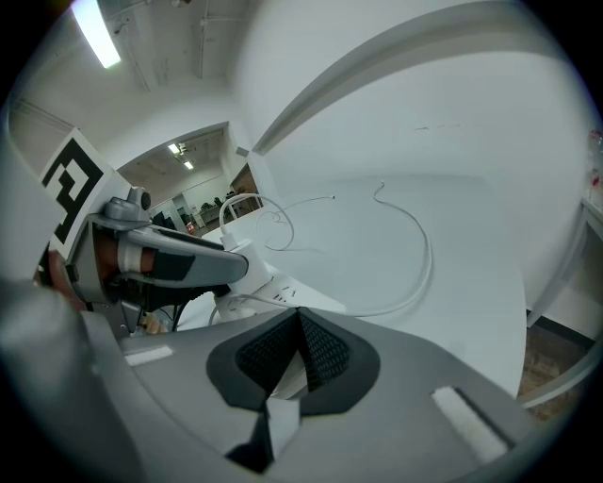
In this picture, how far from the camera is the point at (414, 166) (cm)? The depth of the point at (414, 166) is 64cm.
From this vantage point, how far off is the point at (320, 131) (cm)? The depth of the point at (320, 131) is 105cm.
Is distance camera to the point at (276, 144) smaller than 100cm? no
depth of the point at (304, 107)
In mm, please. The point at (304, 107) sits 1021mm from the camera.
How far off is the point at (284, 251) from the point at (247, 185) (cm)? The distance from the point at (247, 185) to the point at (284, 251) is 436cm.
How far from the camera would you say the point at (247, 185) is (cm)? The point at (247, 185) appears at a camera distance of 396cm.
